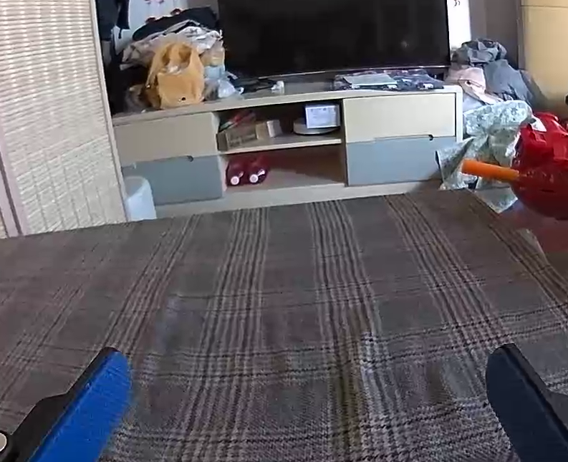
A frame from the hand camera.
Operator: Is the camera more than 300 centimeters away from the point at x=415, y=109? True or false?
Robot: false
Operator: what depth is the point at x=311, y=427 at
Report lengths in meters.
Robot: about 0.308 meters
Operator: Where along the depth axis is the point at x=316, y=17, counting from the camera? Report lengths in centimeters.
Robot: about 183.9 centimeters
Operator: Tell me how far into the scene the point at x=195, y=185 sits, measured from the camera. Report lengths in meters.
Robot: about 1.750 meters
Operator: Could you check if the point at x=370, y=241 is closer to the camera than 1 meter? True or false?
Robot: true
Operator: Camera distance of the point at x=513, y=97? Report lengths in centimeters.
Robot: about 168.1 centimeters
